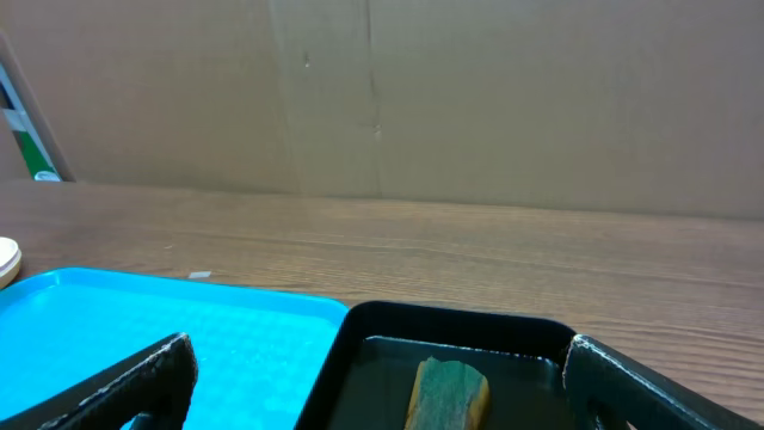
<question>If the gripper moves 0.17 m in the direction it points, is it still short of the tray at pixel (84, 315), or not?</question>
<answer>yes</answer>
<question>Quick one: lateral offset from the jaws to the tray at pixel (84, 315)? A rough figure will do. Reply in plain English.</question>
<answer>Lining my fingers up with the tray at pixel (84, 315) takes a sideways move of 0.32 m left.</answer>
